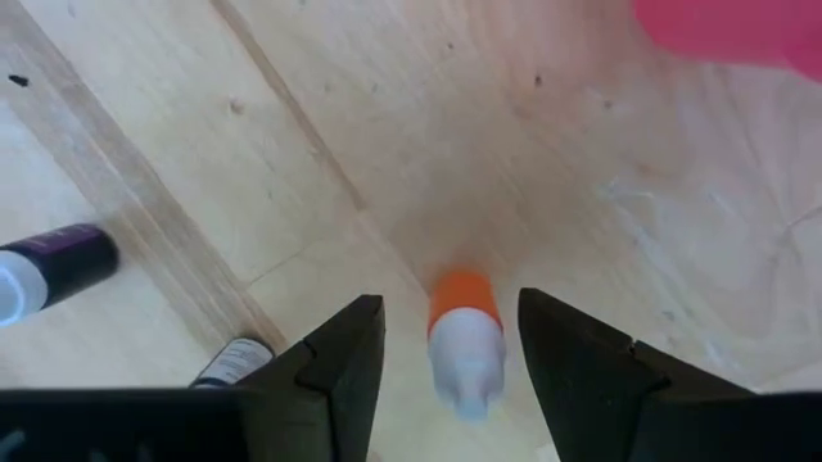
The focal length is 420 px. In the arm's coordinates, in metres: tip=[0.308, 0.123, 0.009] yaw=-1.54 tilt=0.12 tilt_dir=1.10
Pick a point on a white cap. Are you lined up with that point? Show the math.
White cap: pixel (464, 336)
Where the gripper would land: (453, 303)
Error right in the picture ≈ 0.003 m
Error up in the picture ≈ 0.001 m
Picture right, in the arm's axes = (cos(yaw), sin(yaw)) = (cos(-1.54), sin(-1.54)) = (0.031, -1.000)
Picture up, in the arm's axes = (-sin(yaw), cos(yaw)) = (1.000, 0.031)
Move = error right × picture right + error up × picture up = 0.003 × (0.031, -1.000) + 0.001 × (1.000, 0.031) = (0.001, -0.003) m
New position = tip + move = (0.308, 0.123) + (0.001, -0.003) = (0.309, 0.120) m
Distance to move = √(0.001² + (-0.003)²) = 0.003 m
Lined up (within 0.02 m)? 0.003 < 0.02, so yes
